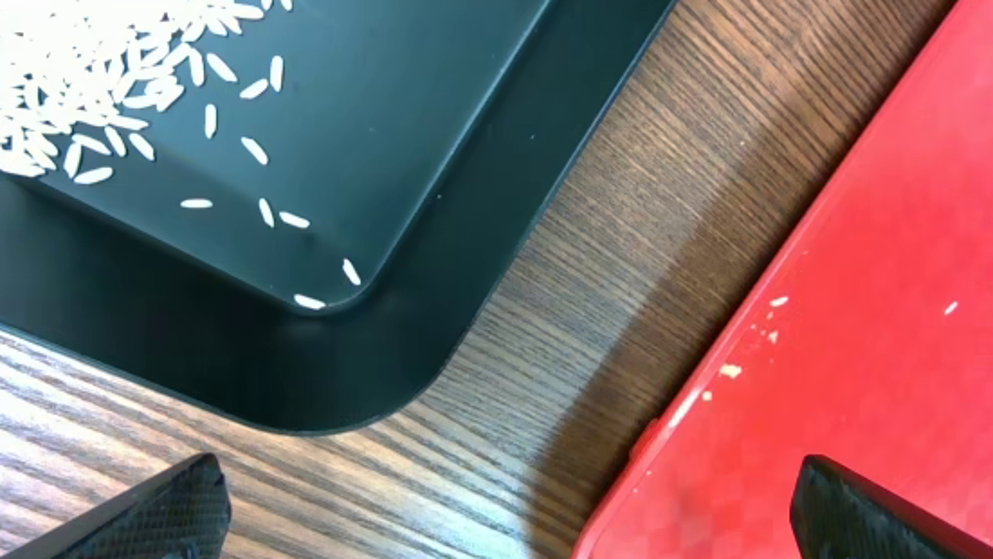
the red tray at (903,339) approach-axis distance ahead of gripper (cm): 10
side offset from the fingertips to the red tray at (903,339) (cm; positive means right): +14
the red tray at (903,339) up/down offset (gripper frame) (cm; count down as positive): +4
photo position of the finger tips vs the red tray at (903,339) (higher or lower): lower
